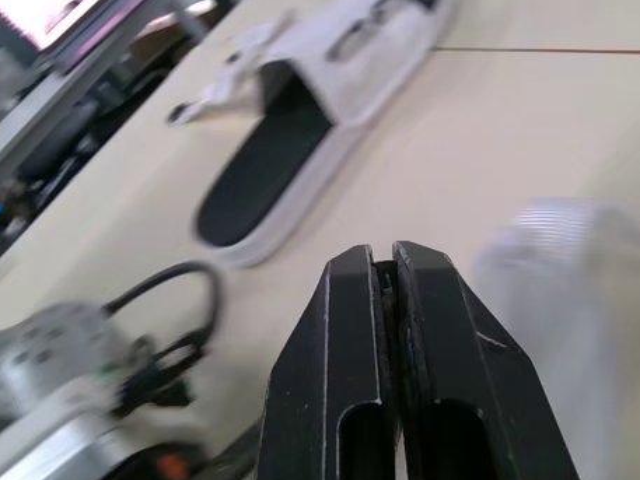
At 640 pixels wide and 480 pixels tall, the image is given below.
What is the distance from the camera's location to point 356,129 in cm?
35.7

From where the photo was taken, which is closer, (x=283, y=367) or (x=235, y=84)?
(x=283, y=367)

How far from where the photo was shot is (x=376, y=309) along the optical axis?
0.241ft

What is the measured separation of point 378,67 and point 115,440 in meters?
0.277

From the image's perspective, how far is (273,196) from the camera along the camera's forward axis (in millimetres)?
347

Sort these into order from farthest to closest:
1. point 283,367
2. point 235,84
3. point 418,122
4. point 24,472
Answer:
point 235,84 → point 418,122 → point 24,472 → point 283,367

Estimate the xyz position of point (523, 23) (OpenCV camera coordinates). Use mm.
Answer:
(129, -138, 337)

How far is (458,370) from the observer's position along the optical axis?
6.4cm

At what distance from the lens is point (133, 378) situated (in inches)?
6.88

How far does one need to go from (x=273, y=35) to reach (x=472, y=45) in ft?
0.722

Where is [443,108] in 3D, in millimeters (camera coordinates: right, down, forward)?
(76, -81, 331)

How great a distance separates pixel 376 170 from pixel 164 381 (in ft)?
0.650

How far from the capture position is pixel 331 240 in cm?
31.8

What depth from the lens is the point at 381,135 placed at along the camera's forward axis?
0.350 meters

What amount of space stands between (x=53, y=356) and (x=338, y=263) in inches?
7.78

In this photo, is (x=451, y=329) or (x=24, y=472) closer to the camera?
(x=451, y=329)

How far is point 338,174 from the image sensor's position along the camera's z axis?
0.352 meters

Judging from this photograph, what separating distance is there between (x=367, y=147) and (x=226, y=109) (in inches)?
8.46

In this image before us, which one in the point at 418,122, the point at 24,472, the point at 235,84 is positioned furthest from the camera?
the point at 235,84

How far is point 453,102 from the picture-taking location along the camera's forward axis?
0.328 meters

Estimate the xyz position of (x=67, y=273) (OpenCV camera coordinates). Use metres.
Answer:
(-0.233, 0.031, 0.521)

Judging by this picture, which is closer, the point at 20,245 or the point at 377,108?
the point at 377,108

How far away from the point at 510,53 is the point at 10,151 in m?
1.202
